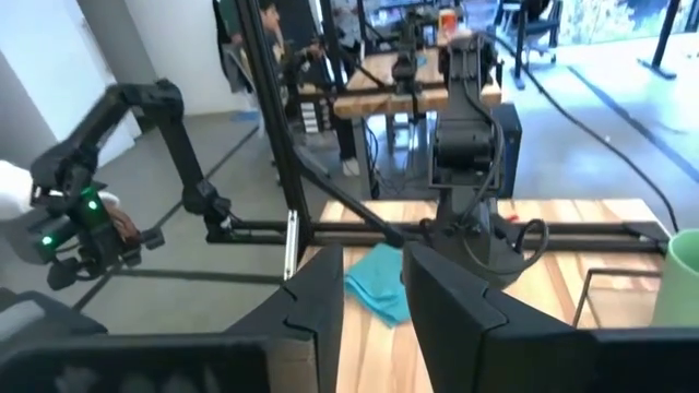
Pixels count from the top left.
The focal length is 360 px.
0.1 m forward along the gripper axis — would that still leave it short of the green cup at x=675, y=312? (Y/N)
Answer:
Y
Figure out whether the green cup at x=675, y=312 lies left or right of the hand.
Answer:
Right
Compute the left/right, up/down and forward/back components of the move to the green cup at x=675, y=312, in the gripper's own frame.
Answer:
0.329 m to the right, 0.186 m down, 0.203 m forward
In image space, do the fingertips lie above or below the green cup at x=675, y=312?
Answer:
Above
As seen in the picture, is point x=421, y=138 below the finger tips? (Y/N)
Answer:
N
